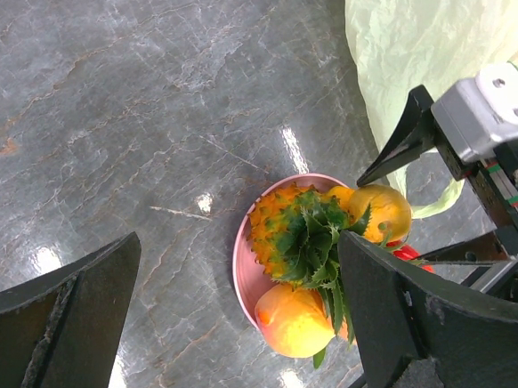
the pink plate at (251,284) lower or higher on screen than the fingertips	Lower.
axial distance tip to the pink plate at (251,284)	92 millimeters.
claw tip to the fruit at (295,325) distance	218 millimeters.
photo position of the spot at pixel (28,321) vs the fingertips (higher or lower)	Lower.
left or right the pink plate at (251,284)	Right.
